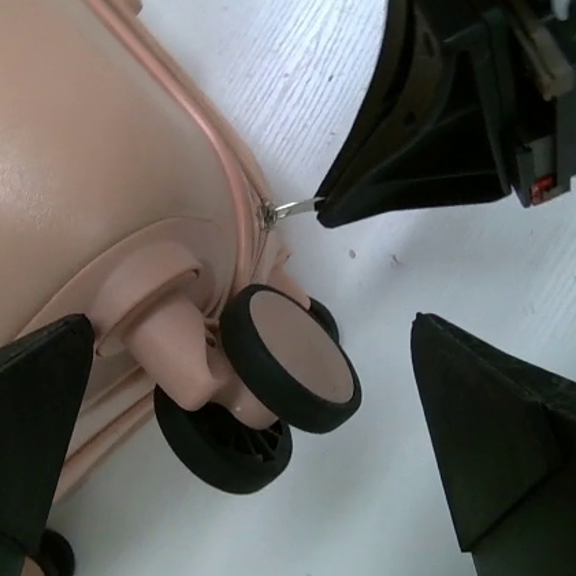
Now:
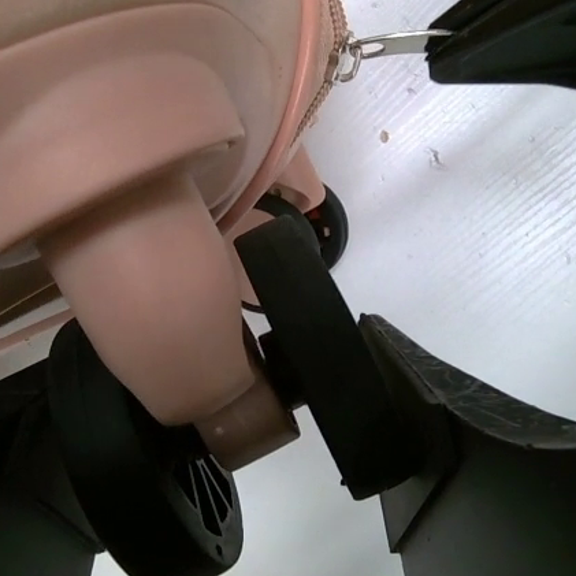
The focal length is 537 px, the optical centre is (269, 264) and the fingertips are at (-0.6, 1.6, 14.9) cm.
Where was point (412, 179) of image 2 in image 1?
[381, 279]
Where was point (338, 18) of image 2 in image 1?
[264, 196]
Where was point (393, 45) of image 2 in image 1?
[295, 209]
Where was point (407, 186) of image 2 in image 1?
[378, 284]
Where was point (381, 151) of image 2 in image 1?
[353, 264]
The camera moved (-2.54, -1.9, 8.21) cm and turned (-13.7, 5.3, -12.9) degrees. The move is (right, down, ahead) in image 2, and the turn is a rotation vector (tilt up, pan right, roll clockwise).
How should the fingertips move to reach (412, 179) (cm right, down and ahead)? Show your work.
Same point in image 1: (381, 279)
Lens distortion: small
Corrected for the turn = (381, 279) rotated by (13.7, -5.3, 12.9) degrees = (340, 170)
Disparity in x = 340 - 412 = -72 px
Pixels from centre = 340 - 269 = 71 px
Depth = (focal length * move right - pixels from centre * move ahead) / disparity = (537 * (-2.54) - 71 * 8.21) / (-72) = (-1363.98 - 582.91) / (-72) = -1946.89 / (-72) = 27.0 cm
Right of the camera = (x - centre x) * depth / focal length = (412 - 269) * 27.0 / 537 = 7.2 cm
Down from the camera = (y - centre y) * depth / focal length = (179 - 264) * 27.0 / 537 = -4.3 cm
From the fingertips = (right, down, depth) - fingertips = (7.2, -4.3, 27.0) - (-0.6, 1.6, 14.9) = (7.8, -5.9, 12.1) cm
Is that point where the fingertips would close? no
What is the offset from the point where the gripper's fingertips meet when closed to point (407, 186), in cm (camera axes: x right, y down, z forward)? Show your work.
Same point in image 1: (378, 284)
Lens distortion: small
Corrected for the turn = (378, 284) rotated by (13.7, -5.3, 12.9) degrees = (336, 174)
Disparity in x = 336 - 407 = -71 px
Pixels from centre = 336 - 269 = 67 px
Depth = (focal length * move right - pixels from centre * move ahead) / disparity = (537 * (-2.54) - 67 * 8.21) / (-71) = (-1363.98 - 550.07) / (-71) = -1914.05 / (-71) = 27.0 cm
Right of the camera = (x - centre x) * depth / focal length = (407 - 269) * 27.0 / 537 = 6.9 cm
Down from the camera = (y - centre y) * depth / focal length = (186 - 264) * 27.0 / 537 = -3.9 cm
From the fingertips = (right, down, depth) - fingertips = (6.9, -3.9, 27.0) - (-0.6, 1.6, 14.9) = (7.5, -5.5, 12.1) cm
Is that point where the fingertips would close? no
